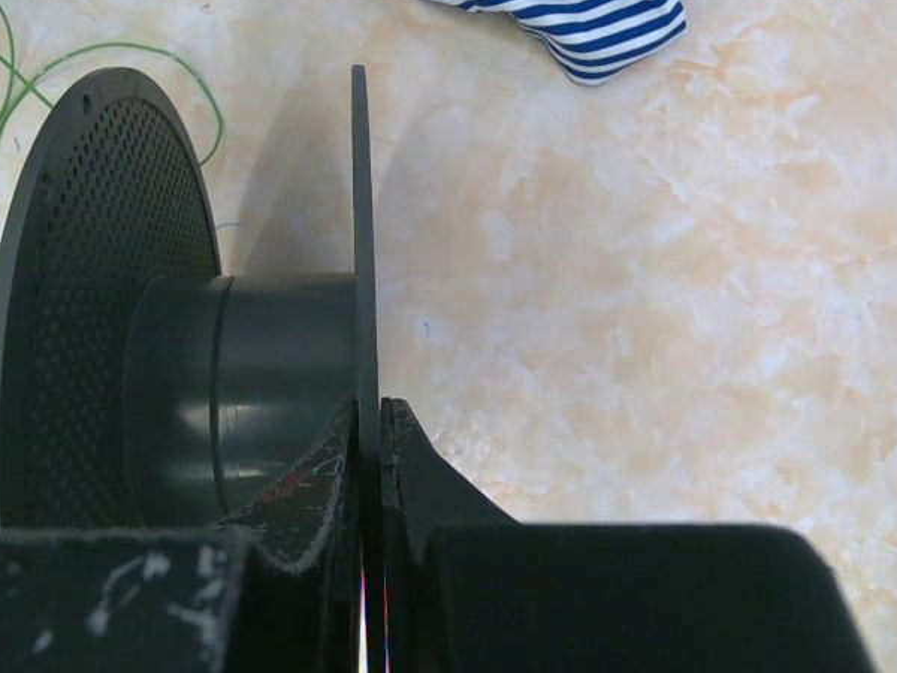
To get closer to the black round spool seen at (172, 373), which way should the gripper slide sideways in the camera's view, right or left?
left

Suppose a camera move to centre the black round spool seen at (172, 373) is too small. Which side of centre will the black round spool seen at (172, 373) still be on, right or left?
left

